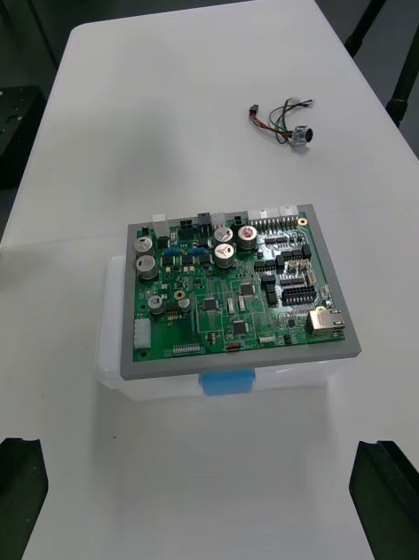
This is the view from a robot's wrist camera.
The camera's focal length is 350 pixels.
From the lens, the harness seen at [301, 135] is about 0.63 m away.
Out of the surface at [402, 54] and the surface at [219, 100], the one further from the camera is the surface at [402, 54].
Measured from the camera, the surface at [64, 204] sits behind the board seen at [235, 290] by 0.29 m.
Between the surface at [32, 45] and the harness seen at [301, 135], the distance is 2.96 m.
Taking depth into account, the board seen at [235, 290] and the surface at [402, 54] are 2.70 m apart.
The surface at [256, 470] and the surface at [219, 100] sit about 0.70 m from each other.
